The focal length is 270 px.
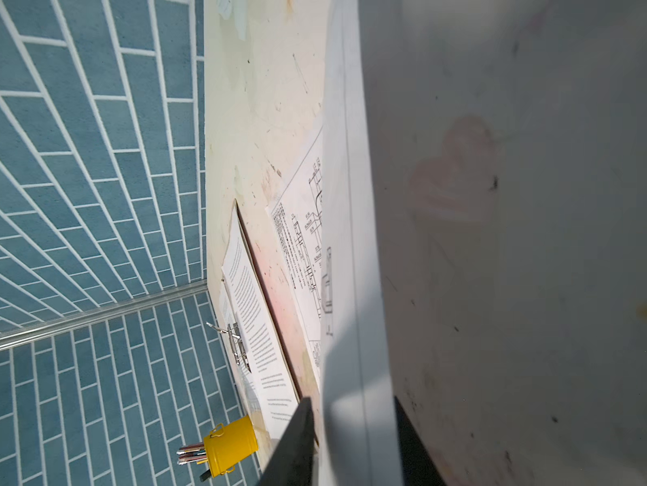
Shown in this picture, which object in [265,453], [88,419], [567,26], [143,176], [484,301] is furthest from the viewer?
[88,419]

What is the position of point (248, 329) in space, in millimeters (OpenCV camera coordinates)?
(-123, 138, 465)

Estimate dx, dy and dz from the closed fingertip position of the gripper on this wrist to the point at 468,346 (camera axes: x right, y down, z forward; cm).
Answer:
(5.0, -1.6, 0.9)

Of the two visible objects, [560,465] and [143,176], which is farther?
[143,176]

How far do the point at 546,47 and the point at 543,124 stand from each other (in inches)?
0.67

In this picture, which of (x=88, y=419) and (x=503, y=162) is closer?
(x=503, y=162)

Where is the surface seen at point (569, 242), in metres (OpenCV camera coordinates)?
(0.066, 0.000, 0.068)

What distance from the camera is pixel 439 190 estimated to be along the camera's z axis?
100 millimetres

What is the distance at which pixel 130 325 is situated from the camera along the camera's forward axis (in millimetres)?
913

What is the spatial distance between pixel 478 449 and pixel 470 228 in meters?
0.09

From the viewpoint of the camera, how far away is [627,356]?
6.1 cm

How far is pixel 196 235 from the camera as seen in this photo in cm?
76.6

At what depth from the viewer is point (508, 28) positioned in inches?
2.86

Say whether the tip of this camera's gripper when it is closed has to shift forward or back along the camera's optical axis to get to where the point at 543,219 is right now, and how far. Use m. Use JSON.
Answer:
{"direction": "back", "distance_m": 0.020}

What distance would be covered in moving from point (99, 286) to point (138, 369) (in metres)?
0.27

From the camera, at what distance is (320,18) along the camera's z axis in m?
0.14

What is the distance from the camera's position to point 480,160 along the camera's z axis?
0.09 m

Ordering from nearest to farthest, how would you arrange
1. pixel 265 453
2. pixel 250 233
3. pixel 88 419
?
pixel 250 233 < pixel 265 453 < pixel 88 419

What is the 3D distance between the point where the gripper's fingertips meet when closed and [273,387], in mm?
349

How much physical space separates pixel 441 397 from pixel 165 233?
0.73 m

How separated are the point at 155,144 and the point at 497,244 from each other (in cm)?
54.1

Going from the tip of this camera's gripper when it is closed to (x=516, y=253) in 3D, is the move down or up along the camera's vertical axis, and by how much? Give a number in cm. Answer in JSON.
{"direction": "up", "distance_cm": 5.1}

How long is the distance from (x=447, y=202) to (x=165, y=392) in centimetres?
103.1

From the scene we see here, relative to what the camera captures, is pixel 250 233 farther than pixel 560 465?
Yes

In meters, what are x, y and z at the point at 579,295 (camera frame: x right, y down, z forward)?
(0.069, 0.013, 0.068)

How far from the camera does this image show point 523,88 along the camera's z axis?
0.07 metres

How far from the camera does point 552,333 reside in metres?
0.07
